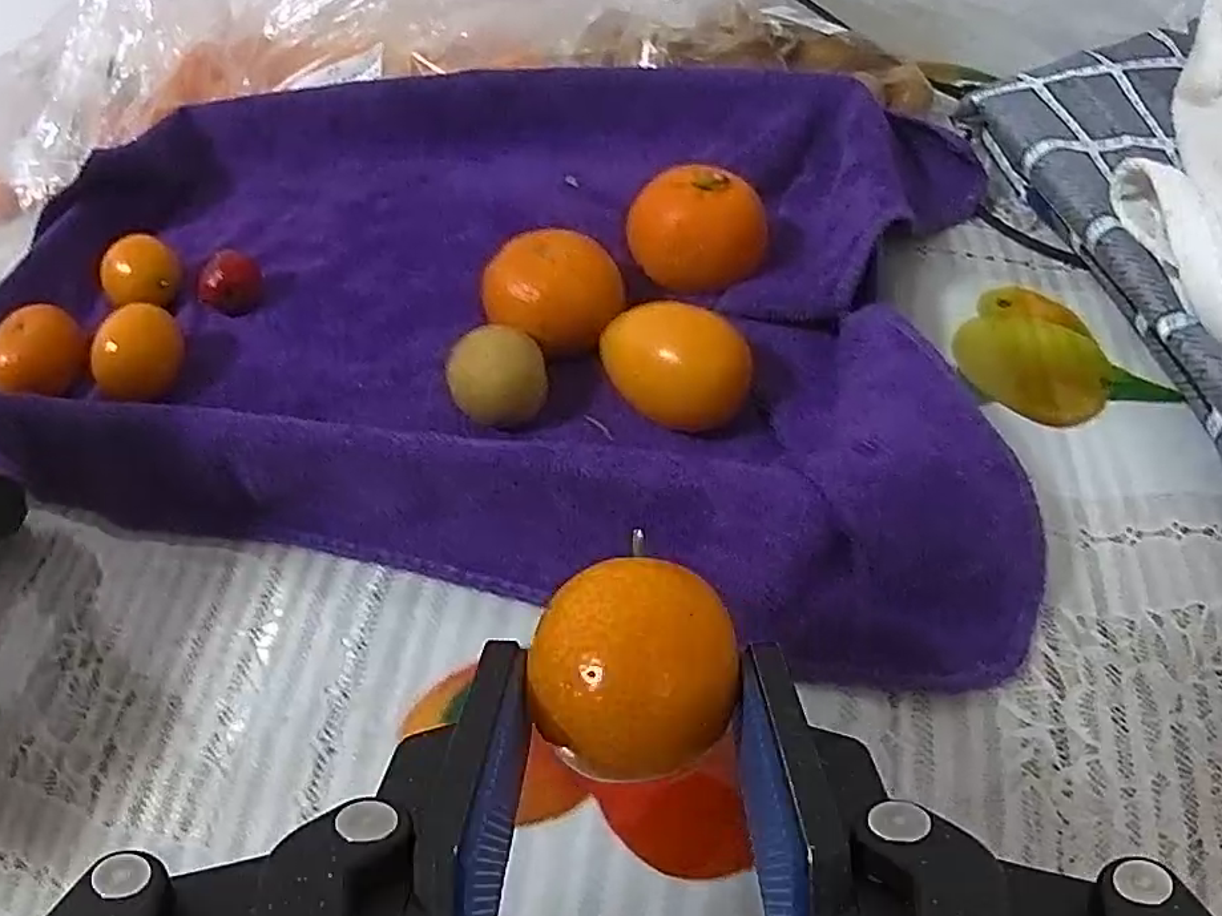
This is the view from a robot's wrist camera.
- For a 0.05m opening, is the oval orange fruit located at (633, 660) narrow enough?
A. No
B. Yes
- B
- how far away is the stray orange located at (693, 228) from the camera in this shot
A. 0.14m
B. 0.39m
C. 0.08m
D. 0.23m
- D
- Say the depth of the purple towel located at (863, 528).
A. 0.15m
B. 0.07m
- A
